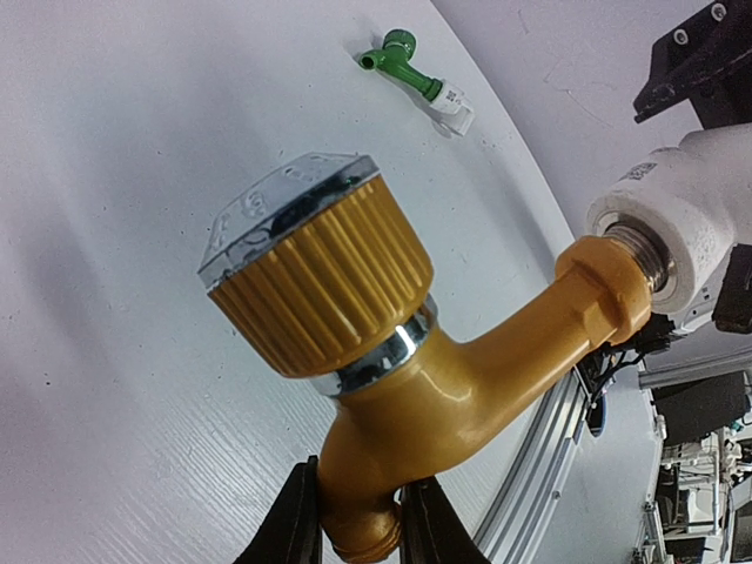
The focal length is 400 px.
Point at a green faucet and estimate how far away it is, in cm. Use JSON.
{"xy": [390, 59], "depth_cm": 39.8}
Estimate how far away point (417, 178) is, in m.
0.397
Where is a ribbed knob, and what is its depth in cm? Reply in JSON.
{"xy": [346, 279], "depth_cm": 6.0}
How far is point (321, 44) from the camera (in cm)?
36.6
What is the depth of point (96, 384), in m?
0.174
